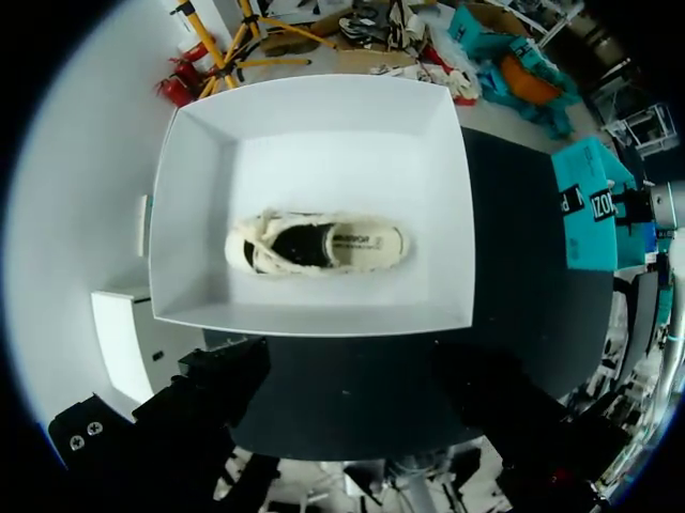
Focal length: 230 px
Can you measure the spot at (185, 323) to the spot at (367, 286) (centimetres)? 26.1 centimetres
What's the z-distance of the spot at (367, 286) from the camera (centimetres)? 34.5 centimetres
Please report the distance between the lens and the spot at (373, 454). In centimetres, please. 34.8 centimetres
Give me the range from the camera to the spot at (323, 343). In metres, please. 0.345 metres
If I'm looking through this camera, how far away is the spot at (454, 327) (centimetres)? 20.6 centimetres
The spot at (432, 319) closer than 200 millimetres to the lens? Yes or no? No
